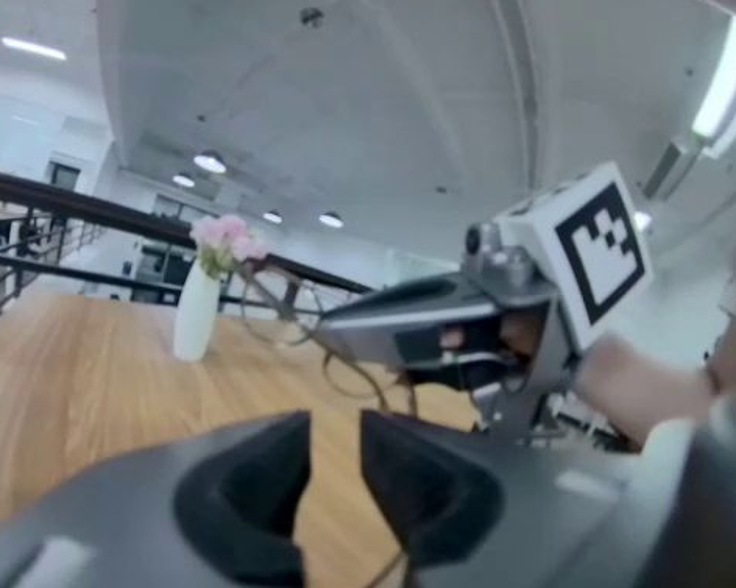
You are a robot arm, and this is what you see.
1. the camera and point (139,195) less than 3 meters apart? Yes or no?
no
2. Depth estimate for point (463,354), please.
Depth: 0.12 meters.
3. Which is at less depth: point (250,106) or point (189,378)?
Point (189,378), I think.
